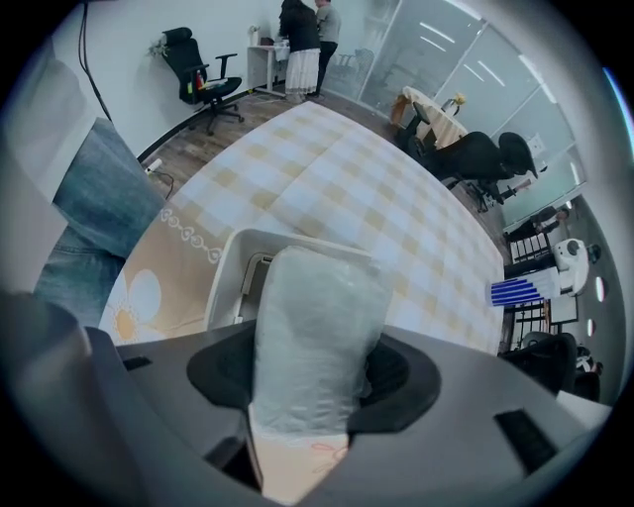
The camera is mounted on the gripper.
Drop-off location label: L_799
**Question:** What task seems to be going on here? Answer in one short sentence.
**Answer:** A gripper seems to be handling a pale, plastic-looking item at a white container.

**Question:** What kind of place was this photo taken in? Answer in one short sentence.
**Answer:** It was taken in an office-like room with glass partitions and a wooden-looking floor.

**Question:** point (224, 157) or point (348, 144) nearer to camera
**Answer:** point (224, 157)

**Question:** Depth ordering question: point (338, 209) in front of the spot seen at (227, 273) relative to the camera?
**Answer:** no

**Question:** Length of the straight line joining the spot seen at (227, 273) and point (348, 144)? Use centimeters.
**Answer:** 31.2 cm

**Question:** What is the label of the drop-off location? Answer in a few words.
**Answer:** L_799

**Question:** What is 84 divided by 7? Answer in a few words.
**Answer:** It is 12.

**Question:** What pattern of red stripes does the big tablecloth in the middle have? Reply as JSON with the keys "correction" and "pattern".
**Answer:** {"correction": "The tablecloth does not have red stripes.", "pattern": "pale yellow and white checks"}

